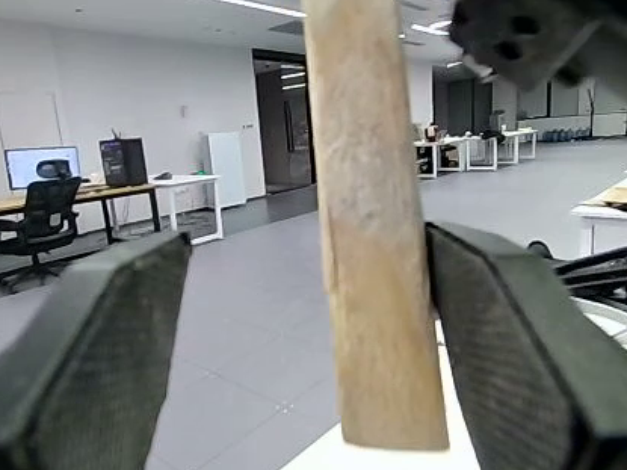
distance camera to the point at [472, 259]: 75 mm
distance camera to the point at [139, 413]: 73 mm
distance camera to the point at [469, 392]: 76 mm
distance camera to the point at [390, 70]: 96 mm
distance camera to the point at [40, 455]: 49 mm
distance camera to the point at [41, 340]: 57 mm
